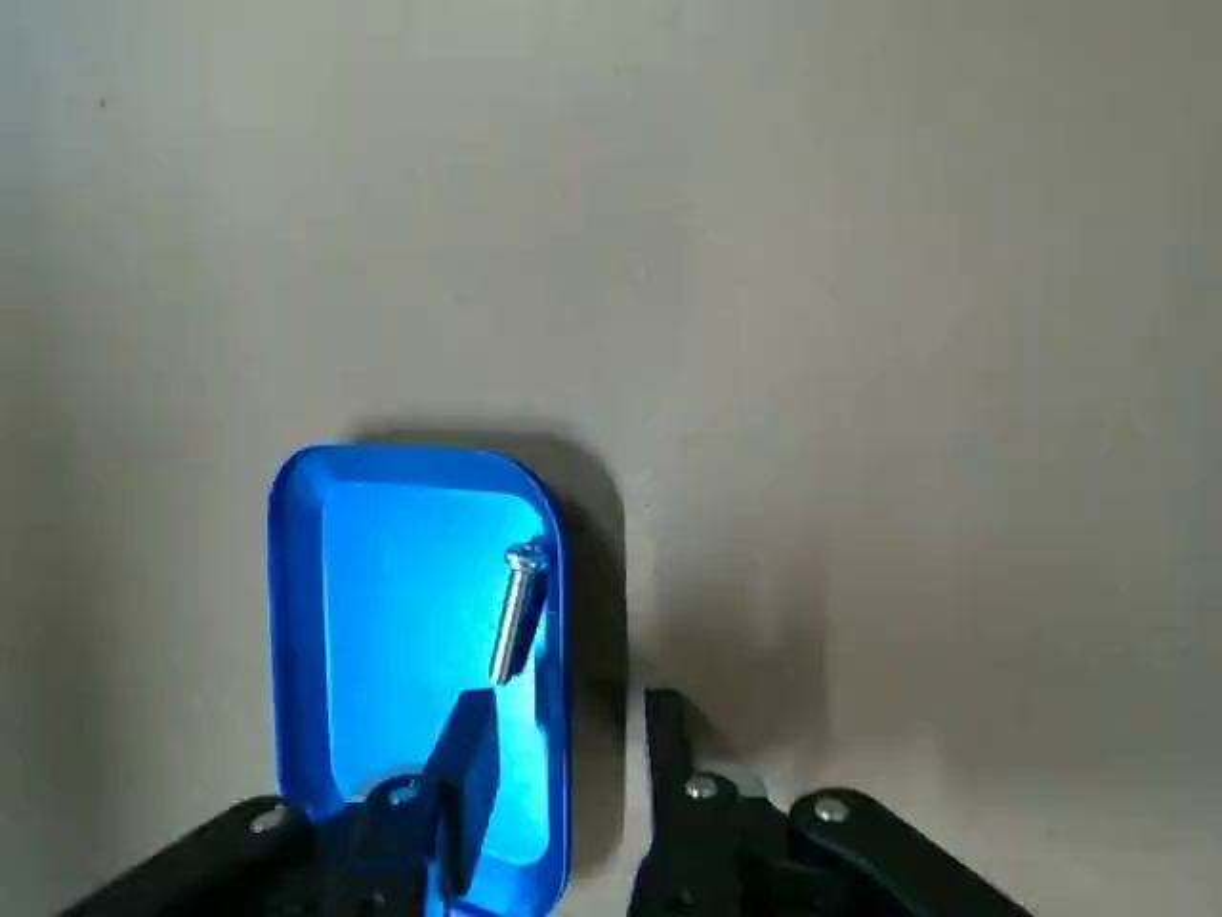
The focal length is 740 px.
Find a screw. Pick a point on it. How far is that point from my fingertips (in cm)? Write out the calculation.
Where the fingertips would meet: pixel (572, 721), depth ~ 15.6 cm
Screw: pixel (518, 608), depth ~ 16.0 cm
Ahead = object depth - fingertip depth = 16.0 - 15.6 = 0.4 cm
Right of the fingertips ~ -1.2 cm
Down from the fingertips ~ -2.3 cm
Total distance = sqrt(ahead**2 + right**2 + down**2) = sqrt(0.4**2 + (-1.2)**2 + (-2.3)**2) = 2.6 cm
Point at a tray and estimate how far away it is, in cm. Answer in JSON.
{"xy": [365, 631], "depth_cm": 18.6}
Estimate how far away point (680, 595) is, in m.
0.155
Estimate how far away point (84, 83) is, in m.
0.236
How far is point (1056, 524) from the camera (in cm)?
12.3
